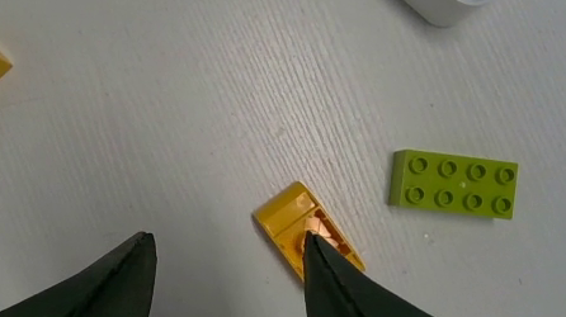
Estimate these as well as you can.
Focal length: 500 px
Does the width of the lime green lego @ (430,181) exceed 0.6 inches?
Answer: yes
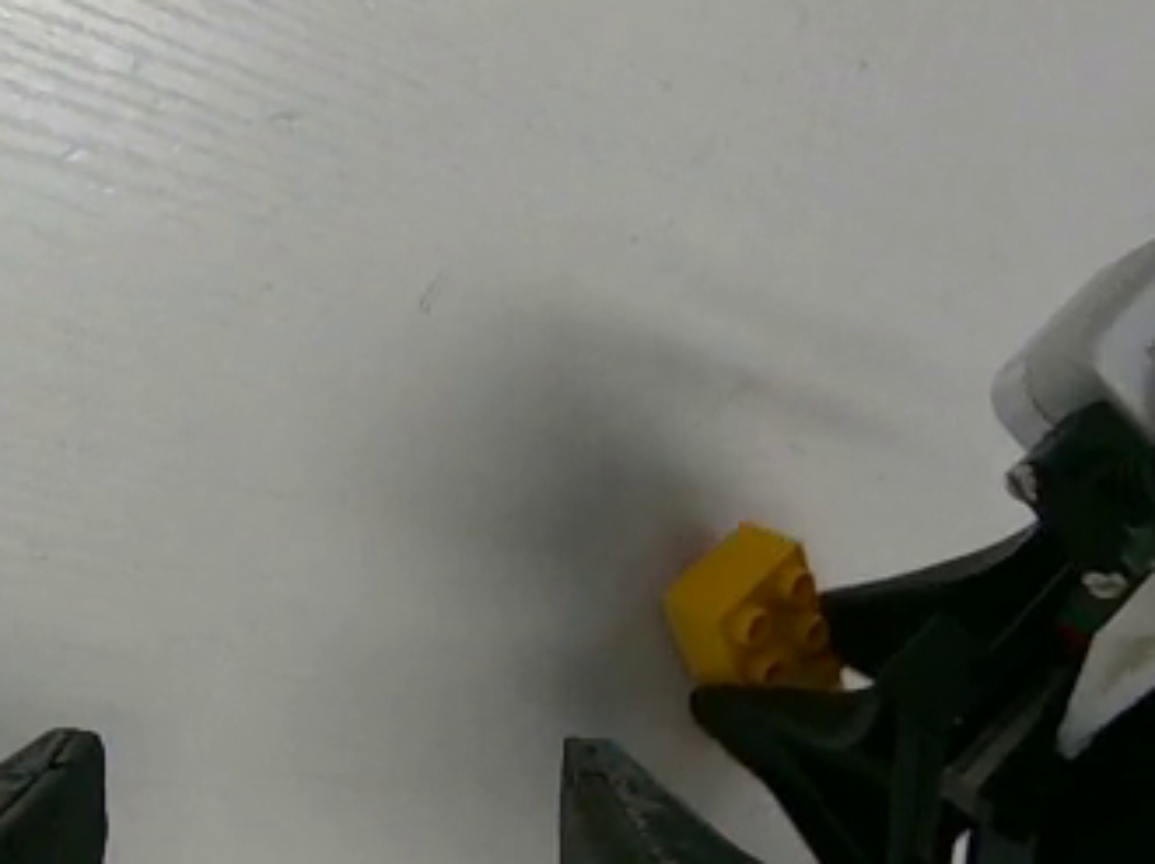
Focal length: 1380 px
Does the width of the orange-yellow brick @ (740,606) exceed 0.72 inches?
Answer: yes
